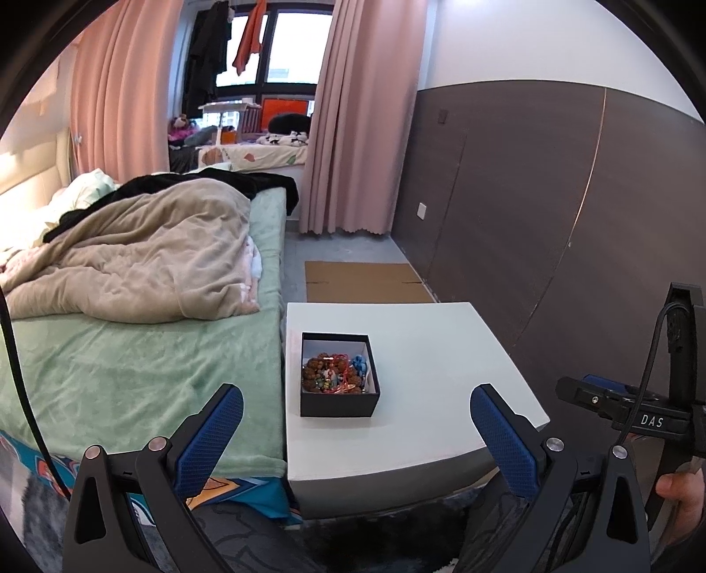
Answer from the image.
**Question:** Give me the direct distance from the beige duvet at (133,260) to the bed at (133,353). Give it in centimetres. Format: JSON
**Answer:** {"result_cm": 29.7}

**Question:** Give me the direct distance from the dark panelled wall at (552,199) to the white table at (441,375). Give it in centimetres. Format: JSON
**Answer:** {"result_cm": 71.0}

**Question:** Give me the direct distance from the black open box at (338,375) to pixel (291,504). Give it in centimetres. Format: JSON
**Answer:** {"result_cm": 25.0}

